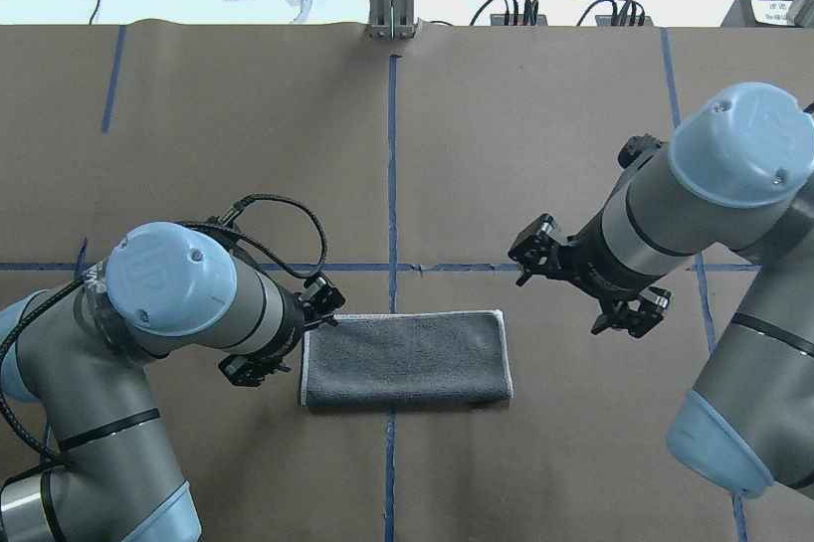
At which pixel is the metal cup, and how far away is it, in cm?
(808, 10), 107.7 cm
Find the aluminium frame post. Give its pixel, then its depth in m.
(391, 15), 0.992 m
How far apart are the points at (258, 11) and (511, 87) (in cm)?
48.9
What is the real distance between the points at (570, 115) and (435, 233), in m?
0.272
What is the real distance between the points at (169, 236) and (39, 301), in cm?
12.1
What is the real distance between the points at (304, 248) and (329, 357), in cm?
15.9
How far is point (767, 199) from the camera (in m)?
0.424
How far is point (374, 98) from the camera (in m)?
0.988
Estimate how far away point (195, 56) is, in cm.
101.6
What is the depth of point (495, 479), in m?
0.799
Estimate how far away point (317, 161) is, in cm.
95.1
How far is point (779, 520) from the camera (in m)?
0.792
